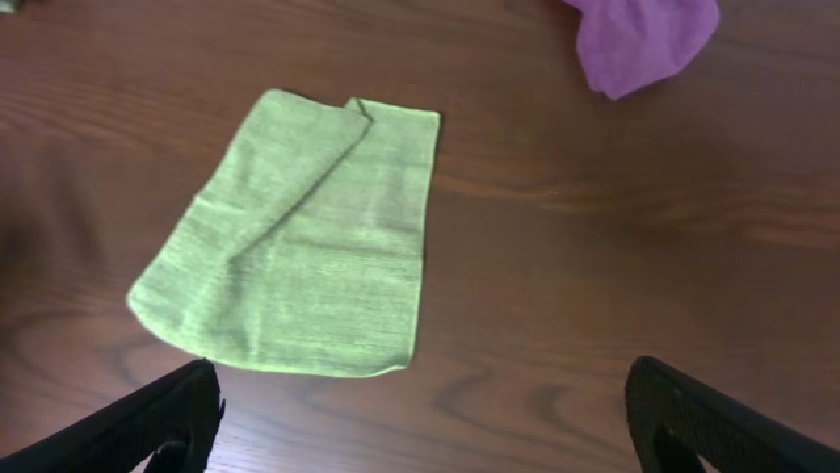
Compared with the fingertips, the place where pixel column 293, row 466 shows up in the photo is lower.
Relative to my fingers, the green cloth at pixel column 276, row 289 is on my left.
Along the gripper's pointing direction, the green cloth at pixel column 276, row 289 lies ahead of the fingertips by 0.299 m.
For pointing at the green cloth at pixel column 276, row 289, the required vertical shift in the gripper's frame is down.
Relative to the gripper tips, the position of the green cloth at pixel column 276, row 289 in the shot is higher.
